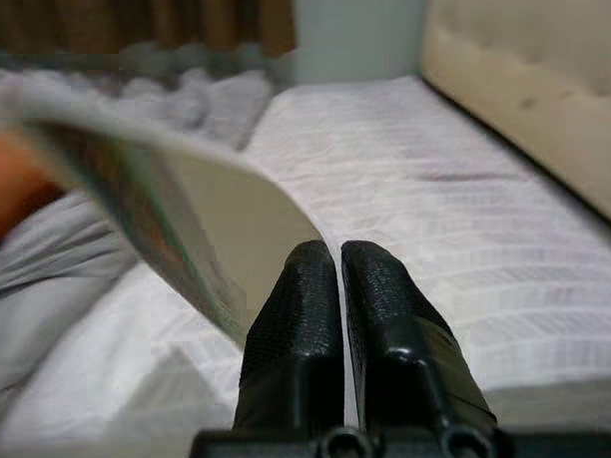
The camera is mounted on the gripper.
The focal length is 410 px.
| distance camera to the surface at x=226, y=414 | 376 mm. |
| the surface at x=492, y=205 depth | 616 mm. |
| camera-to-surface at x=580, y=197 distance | 630 mm. |
